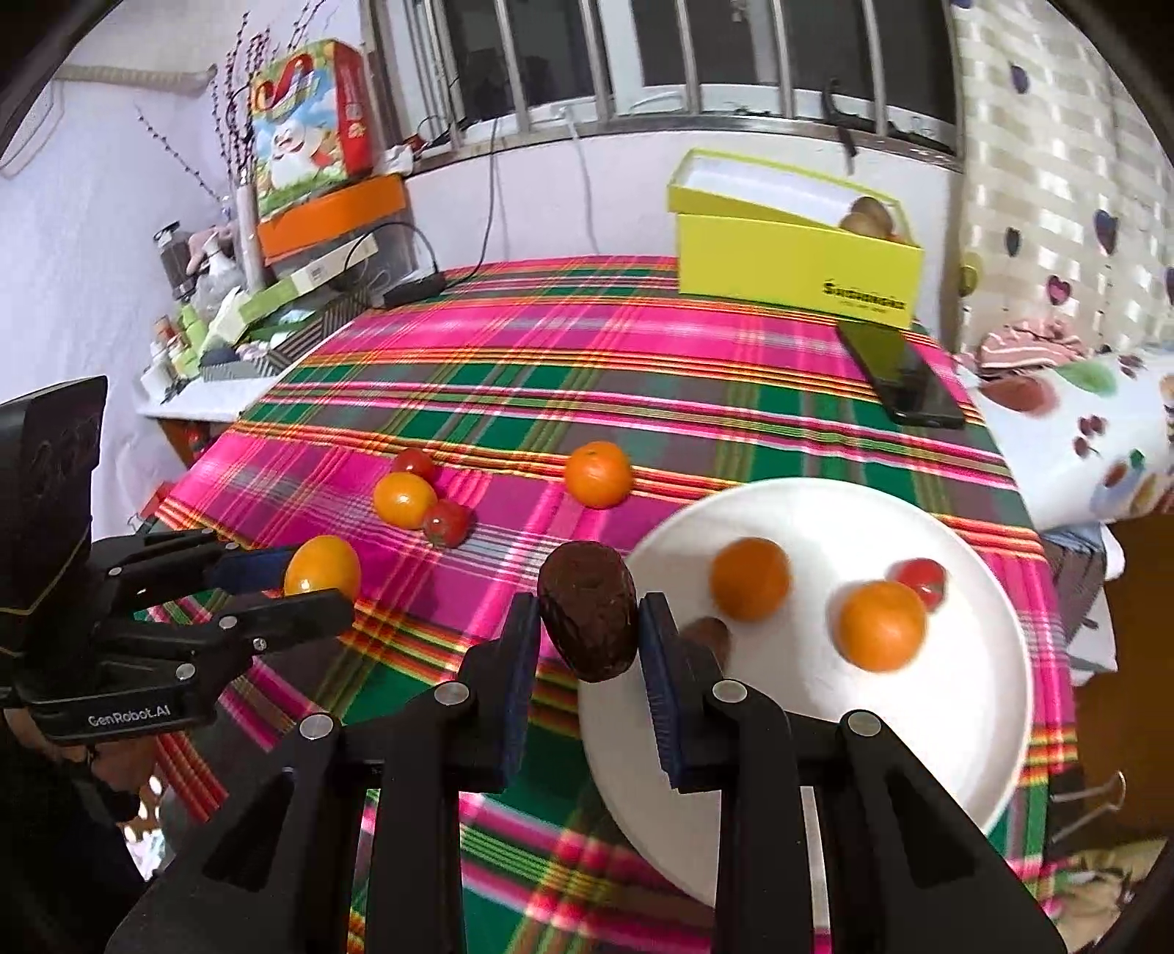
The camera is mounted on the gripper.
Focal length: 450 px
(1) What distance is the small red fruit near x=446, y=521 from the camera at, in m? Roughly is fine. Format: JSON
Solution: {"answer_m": 0.23}
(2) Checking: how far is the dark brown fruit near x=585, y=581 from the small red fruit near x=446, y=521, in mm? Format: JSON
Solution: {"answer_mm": 131}
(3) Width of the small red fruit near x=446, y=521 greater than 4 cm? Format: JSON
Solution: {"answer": false}
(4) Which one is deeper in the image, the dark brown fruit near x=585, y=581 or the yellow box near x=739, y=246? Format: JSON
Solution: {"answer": "yellow box"}
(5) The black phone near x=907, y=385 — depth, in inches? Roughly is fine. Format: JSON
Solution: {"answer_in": 11}
